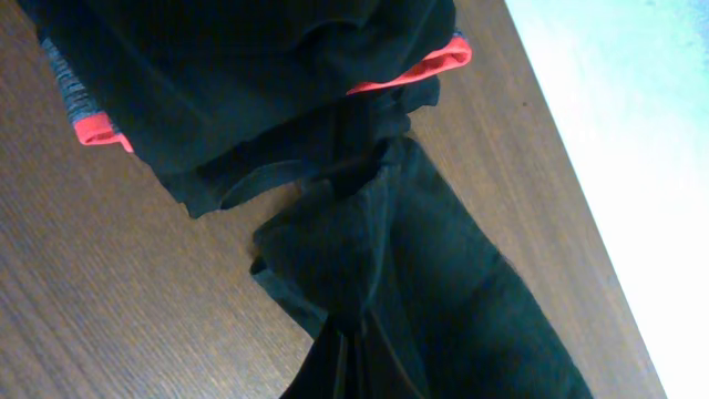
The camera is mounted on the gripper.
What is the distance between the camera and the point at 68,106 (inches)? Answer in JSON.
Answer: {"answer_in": 6.3}
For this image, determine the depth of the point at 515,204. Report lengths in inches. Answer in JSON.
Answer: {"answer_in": 12.4}
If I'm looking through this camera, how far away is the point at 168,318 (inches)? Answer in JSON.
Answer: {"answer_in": 7.6}
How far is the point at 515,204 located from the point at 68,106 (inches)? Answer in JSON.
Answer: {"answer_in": 12.4}
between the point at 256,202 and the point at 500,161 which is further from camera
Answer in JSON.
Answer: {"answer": "point at 500,161"}
